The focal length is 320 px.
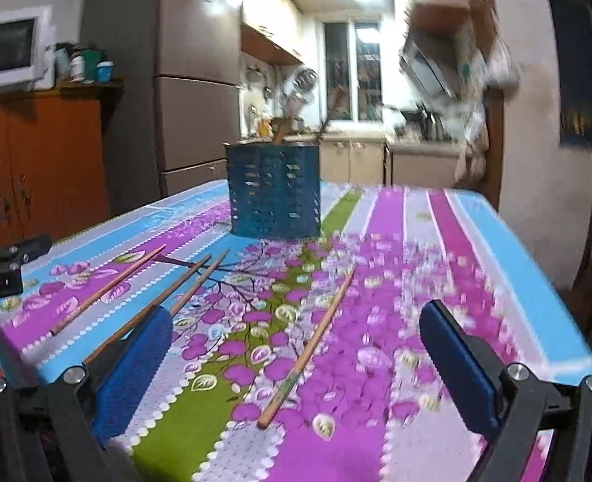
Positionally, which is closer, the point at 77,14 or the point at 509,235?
the point at 509,235

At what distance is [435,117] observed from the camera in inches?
75.42

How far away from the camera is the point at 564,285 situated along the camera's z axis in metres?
1.378

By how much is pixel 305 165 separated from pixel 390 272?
0.598 ft

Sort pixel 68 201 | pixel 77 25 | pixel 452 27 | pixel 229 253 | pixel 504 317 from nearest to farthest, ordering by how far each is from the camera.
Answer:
1. pixel 504 317
2. pixel 229 253
3. pixel 68 201
4. pixel 77 25
5. pixel 452 27

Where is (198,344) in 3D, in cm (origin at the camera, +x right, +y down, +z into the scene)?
(-8.3, 8.9, 25.2)

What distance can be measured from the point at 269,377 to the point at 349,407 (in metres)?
0.063

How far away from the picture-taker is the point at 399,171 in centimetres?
172.3

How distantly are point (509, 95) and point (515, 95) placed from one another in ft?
0.124

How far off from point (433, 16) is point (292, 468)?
2.259m

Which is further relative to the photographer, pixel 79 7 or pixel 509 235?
pixel 79 7

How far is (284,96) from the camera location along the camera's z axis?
11.517 ft

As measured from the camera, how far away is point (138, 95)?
0.978 meters

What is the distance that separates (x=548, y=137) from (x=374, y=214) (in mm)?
1371

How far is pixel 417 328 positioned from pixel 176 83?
3.734 ft

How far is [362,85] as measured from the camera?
3.392 m

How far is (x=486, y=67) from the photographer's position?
1.153 metres

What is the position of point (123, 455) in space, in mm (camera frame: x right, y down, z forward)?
(-106, 134, 140)

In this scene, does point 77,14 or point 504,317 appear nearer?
point 504,317

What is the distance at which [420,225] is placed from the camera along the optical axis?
0.516m

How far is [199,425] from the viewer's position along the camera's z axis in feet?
0.565

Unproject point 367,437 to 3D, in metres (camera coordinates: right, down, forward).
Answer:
(0.043, 0.121, 0.162)

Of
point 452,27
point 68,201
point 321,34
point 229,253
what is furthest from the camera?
point 321,34
